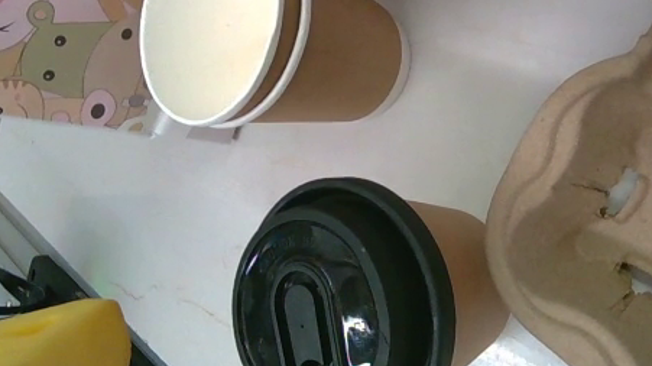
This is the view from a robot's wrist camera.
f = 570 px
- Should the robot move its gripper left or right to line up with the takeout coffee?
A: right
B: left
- B: left
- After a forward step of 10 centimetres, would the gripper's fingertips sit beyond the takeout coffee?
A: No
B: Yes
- B: Yes
